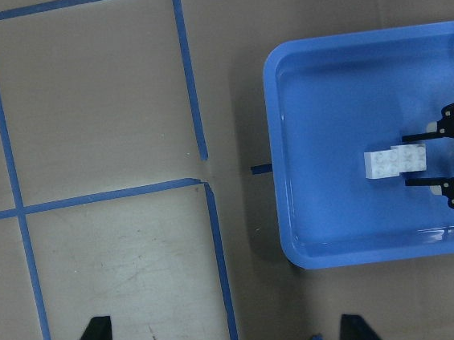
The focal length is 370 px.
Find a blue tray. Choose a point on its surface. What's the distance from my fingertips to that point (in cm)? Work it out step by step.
Where the fingertips would meet: pixel (227, 319), depth: about 16.0 cm
Blue tray: pixel (345, 94), depth: about 45.6 cm
Forward = object depth - fingertip depth = 45.6 - 16.0 = 29.6 cm
Right of the fingertips: about 16.7 cm
Down from the fingertips: about -16.9 cm
Straight-line distance = sqrt(forward^2 + right^2 + down^2) = sqrt(29.6^2 + 16.7^2 + (-16.9)^2) = 38.0 cm
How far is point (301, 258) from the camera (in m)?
0.442
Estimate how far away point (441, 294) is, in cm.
47.5
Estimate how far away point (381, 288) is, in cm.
47.6
